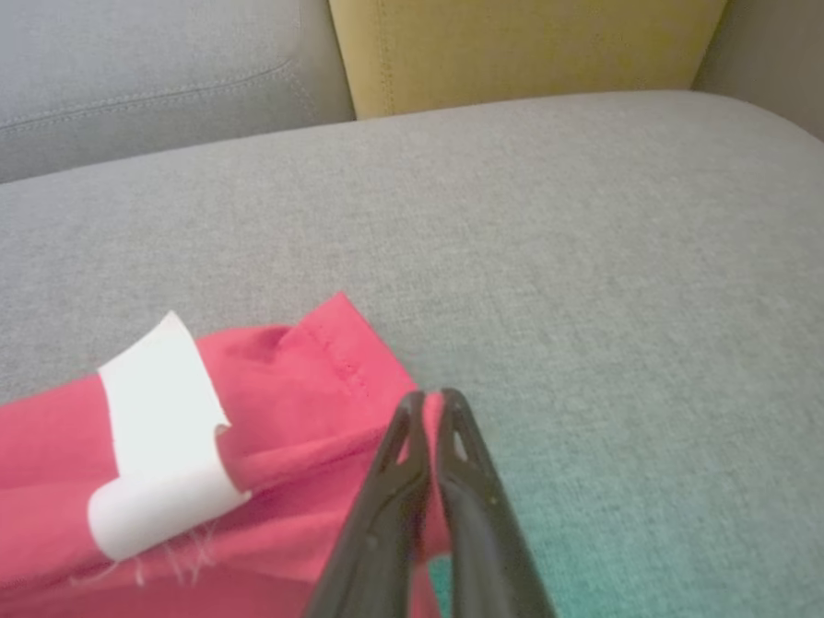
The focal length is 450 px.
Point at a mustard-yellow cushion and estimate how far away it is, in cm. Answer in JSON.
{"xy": [440, 53], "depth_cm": 33.4}
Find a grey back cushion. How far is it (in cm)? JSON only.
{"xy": [620, 261], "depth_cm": 19.0}
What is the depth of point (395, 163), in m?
0.238
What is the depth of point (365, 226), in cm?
20.4
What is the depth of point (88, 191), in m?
0.235
